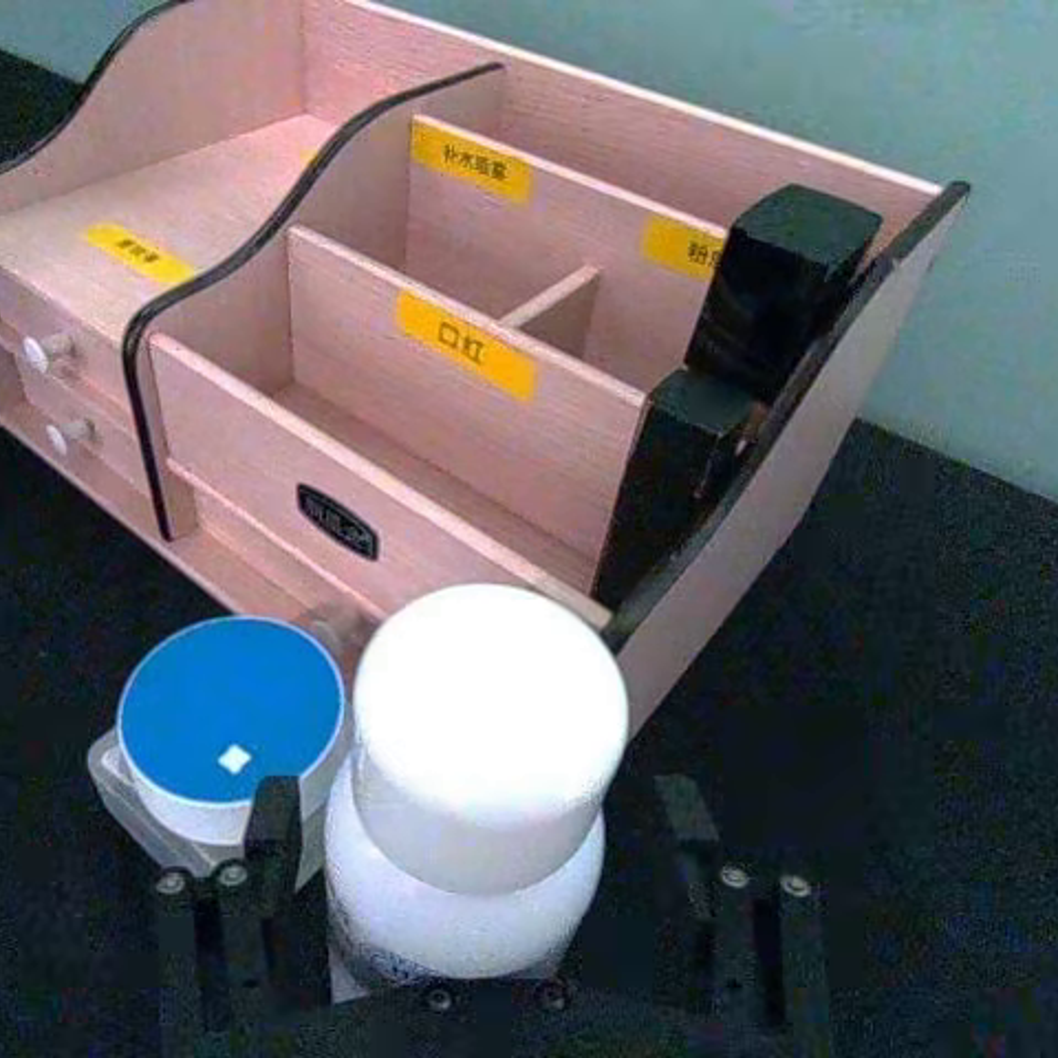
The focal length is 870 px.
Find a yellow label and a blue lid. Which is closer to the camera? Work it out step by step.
Yellow label: at (444, 331), depth: about 24.6 cm
Blue lid: at (232, 704), depth: about 20.4 cm
Comparison: 20.4 < 24.6
Closer to the camera: blue lid
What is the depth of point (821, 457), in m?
0.284
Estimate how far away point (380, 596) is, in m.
0.234
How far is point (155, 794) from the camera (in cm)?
19.0
